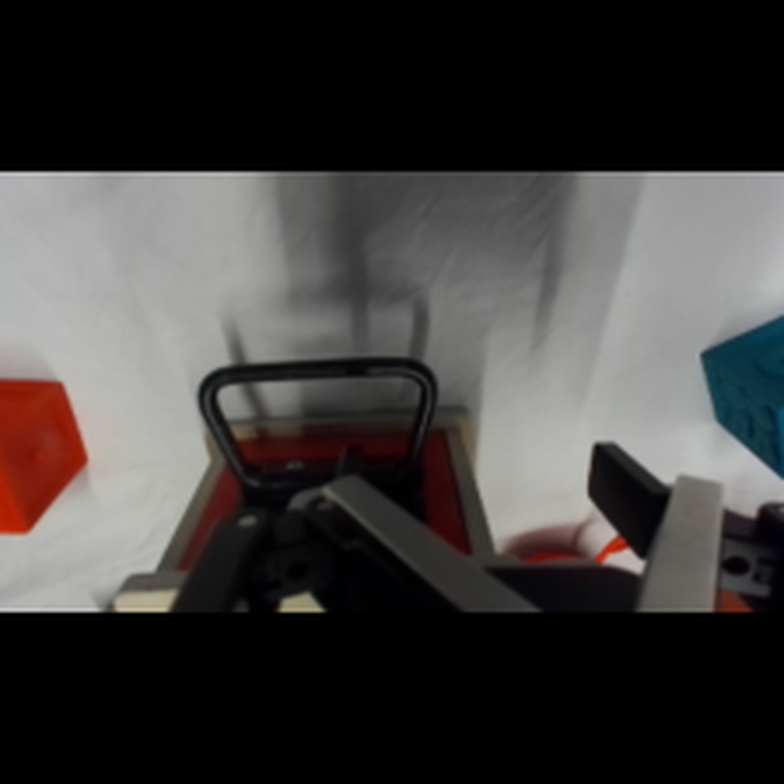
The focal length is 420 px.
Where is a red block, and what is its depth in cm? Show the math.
Position in the image: (43, 449)
Edge pixels: (43, 383), (43, 512)
Size in pixels = 512 - 383 = 129 px
True size ~ 6.8 cm
Depth = focal length * true size / size in pixels = 420 * 6.8 / 129 = 22.1 cm
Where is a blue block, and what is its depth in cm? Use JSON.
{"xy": [743, 372], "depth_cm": 21.9}
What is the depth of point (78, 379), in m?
0.229
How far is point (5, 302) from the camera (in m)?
0.206
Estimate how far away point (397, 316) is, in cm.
21.9
